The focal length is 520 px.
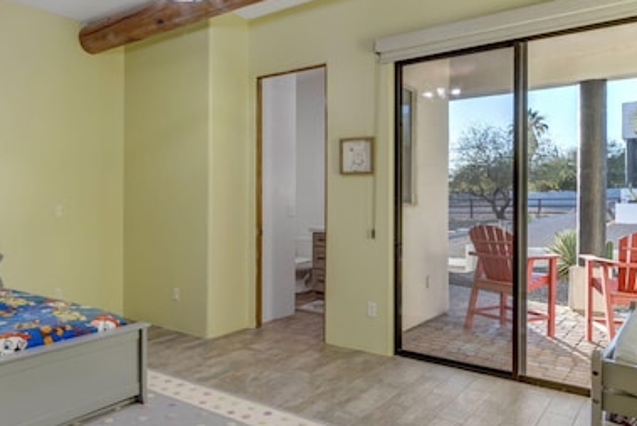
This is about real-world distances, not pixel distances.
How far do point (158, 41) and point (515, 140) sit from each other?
321cm

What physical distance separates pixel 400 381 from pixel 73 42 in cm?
404

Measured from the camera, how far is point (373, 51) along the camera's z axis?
4168mm

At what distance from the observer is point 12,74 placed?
408 centimetres

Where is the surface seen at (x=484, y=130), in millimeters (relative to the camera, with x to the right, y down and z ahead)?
(1141, -581, 3935)

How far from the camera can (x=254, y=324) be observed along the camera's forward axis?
4.90m

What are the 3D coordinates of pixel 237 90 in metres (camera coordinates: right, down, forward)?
(-0.77, -1.14, 4.78)

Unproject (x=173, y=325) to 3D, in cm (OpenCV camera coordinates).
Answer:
(-136, 105, 469)

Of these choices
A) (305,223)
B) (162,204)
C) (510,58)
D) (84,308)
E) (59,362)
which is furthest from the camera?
(305,223)

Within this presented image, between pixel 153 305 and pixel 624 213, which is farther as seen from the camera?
pixel 153 305

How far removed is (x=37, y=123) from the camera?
14.0ft

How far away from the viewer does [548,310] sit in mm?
3845

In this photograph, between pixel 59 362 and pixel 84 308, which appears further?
pixel 84 308

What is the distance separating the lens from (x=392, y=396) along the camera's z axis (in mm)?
3331

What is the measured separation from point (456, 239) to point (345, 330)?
1139 mm

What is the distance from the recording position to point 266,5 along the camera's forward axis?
4.48m

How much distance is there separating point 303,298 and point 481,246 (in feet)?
9.46

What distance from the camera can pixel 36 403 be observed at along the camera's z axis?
2.39 meters

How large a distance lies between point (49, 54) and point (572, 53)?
4093 millimetres

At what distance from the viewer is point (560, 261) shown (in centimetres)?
377

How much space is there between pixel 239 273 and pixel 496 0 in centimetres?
296

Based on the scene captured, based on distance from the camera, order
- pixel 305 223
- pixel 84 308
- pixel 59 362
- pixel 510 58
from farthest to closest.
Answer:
1. pixel 305 223
2. pixel 510 58
3. pixel 84 308
4. pixel 59 362

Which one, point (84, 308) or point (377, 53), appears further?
point (377, 53)
